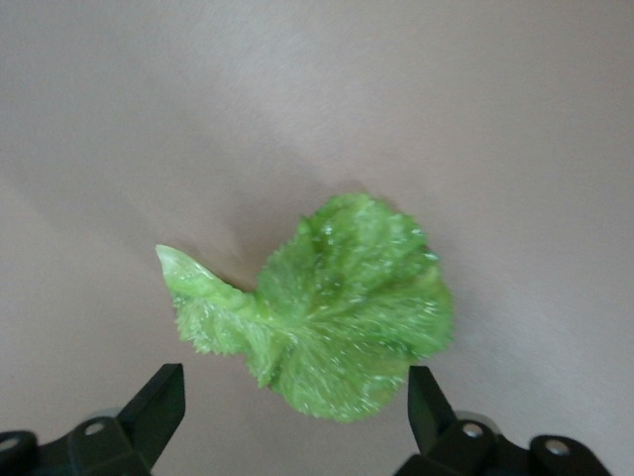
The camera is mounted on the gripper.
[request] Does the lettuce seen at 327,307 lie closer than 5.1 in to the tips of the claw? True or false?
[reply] True
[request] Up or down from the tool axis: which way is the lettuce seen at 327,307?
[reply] Up
